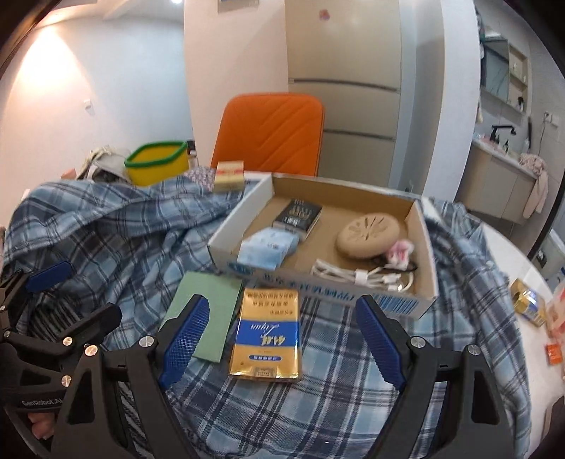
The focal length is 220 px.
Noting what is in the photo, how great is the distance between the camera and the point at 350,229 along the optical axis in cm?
26.7

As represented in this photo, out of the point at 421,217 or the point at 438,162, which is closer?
the point at 421,217

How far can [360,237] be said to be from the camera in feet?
0.794

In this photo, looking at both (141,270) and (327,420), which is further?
(141,270)

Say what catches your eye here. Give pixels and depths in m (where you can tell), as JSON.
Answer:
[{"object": "shallow cardboard box", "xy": [247, 226], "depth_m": 0.301}, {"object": "round table", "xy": [509, 244]}]

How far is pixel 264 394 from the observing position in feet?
0.462

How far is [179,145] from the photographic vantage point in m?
0.409

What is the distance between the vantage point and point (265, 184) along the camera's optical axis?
0.331 m

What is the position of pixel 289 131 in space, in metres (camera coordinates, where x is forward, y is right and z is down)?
(0.456, 0.016, -0.246)

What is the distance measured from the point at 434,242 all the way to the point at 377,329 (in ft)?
0.821

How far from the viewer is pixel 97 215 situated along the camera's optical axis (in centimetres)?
17.4

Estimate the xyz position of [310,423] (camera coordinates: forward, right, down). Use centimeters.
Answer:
(12.1, 2.2, 14.2)

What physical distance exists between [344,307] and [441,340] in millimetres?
116

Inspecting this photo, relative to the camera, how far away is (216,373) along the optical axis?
154 millimetres

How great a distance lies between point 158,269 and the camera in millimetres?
224

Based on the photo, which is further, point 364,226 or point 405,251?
point 364,226

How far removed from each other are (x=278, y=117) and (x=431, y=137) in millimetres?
945

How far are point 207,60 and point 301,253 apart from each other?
1.697 metres
